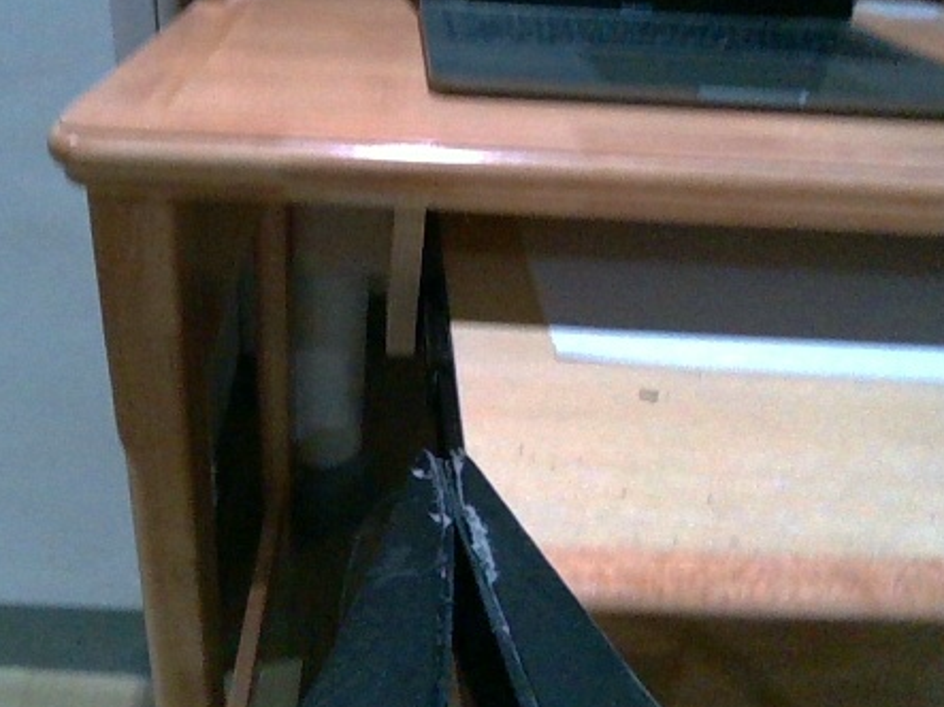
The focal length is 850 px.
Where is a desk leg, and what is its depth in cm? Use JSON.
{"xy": [156, 360], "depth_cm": 40.8}
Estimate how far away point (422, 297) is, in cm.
40.9
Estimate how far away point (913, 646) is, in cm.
23.1
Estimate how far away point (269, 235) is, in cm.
82.9
